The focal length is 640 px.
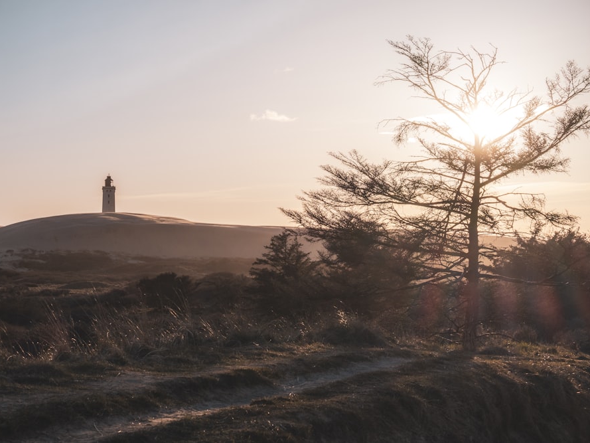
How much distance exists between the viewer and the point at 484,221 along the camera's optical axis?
1470cm

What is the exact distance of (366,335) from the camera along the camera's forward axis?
12.2 metres

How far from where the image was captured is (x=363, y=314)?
16746 millimetres

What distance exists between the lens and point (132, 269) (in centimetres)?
5773

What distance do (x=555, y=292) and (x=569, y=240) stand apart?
15832mm

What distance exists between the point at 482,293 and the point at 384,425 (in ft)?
69.8

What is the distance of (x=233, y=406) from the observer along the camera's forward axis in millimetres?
6628

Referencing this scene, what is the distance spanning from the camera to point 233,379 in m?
7.43

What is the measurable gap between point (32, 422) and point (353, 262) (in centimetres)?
1366

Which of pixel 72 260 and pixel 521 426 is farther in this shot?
pixel 72 260

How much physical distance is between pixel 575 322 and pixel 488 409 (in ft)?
69.4

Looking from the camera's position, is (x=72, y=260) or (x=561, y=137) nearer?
(x=561, y=137)

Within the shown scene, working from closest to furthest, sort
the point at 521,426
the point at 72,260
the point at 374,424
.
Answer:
the point at 374,424 → the point at 521,426 → the point at 72,260

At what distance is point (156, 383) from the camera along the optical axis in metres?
6.89

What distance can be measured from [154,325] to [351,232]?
19.5 feet

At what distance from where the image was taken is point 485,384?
29.2ft

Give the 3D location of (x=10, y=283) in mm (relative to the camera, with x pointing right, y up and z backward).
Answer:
(-18159, -3949, -40372)

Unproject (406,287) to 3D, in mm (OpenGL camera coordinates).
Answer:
(2674, -1577, -15281)

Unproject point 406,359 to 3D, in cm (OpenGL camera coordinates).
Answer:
(180, -223, -1029)

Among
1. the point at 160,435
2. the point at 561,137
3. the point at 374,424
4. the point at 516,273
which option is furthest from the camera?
the point at 516,273

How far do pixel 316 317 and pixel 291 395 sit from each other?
30.0 feet

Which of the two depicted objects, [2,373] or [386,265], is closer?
[2,373]

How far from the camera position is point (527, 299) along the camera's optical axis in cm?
2906
